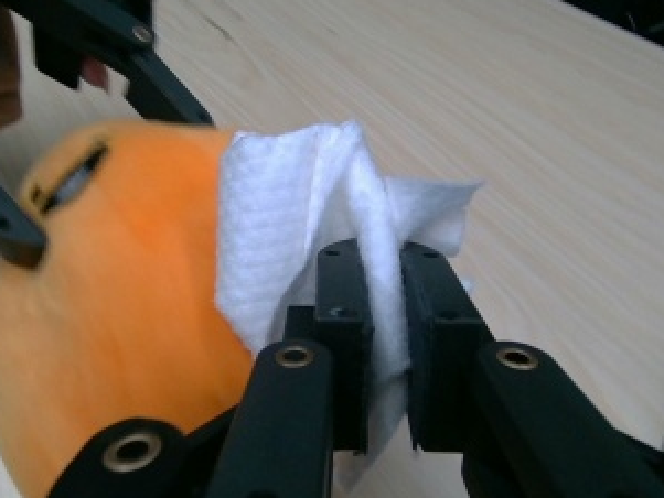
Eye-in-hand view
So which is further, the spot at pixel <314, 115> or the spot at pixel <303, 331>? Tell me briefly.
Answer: The spot at pixel <314, 115> is further.
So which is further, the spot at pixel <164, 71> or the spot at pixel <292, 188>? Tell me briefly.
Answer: The spot at pixel <164, 71> is further.
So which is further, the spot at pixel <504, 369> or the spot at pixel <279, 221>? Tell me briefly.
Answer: The spot at pixel <279, 221> is further.
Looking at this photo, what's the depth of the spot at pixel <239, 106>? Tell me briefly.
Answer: I'd estimate 31.6 centimetres.
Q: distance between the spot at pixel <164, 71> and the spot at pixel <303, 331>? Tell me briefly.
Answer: Somewhere around 12.5 centimetres.
